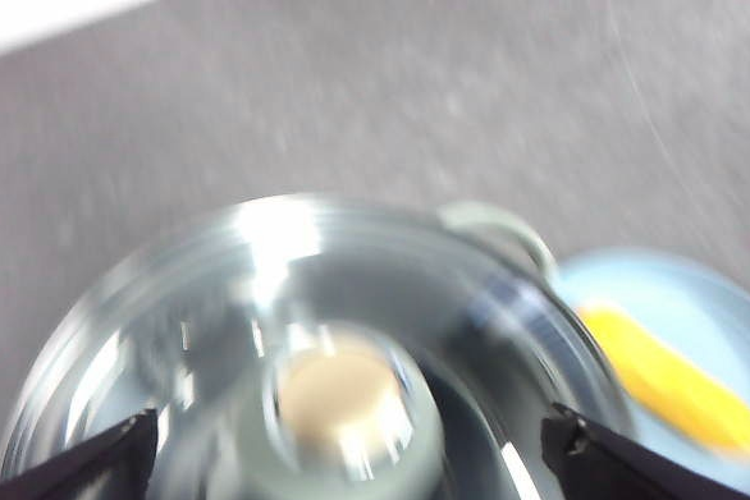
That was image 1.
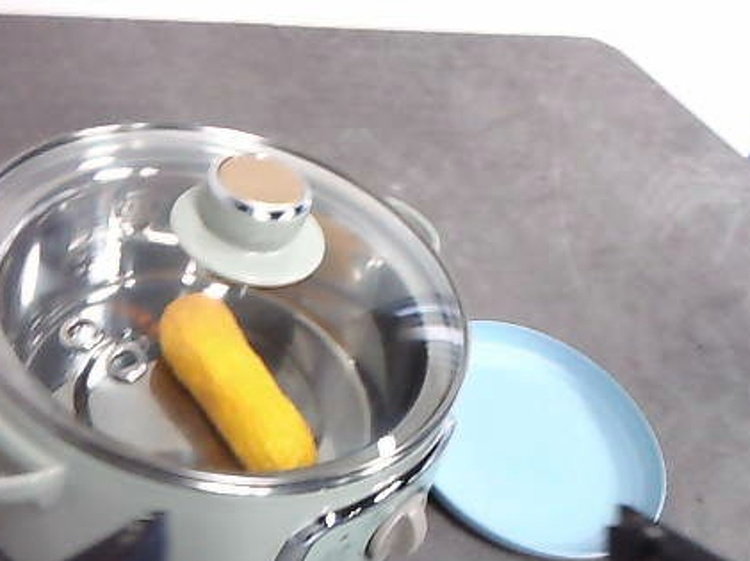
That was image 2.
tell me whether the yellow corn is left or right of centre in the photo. left
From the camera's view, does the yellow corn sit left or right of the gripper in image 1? right
